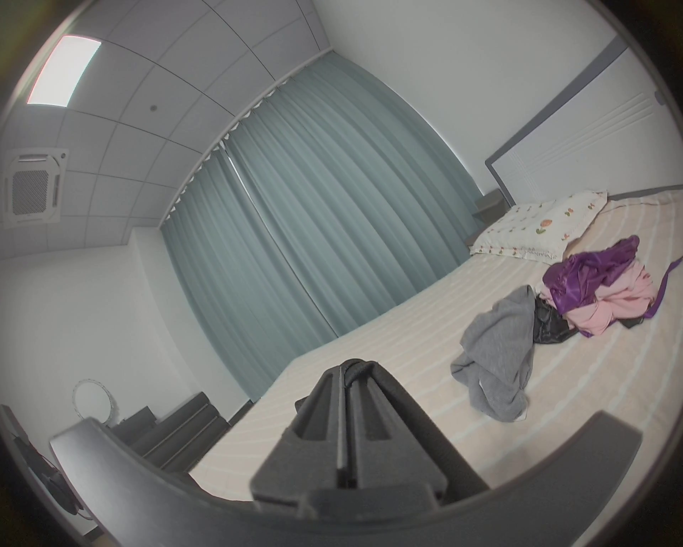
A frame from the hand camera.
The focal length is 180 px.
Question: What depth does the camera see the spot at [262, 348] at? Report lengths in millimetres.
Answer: 1829 millimetres

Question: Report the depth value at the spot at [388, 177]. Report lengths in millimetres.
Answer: 1349 millimetres

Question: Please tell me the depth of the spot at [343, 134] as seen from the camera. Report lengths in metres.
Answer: 1.373 metres

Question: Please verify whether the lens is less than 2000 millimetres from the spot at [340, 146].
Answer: Yes

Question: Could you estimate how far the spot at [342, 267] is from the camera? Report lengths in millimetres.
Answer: 1524 millimetres

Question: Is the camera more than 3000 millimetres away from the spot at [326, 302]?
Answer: No

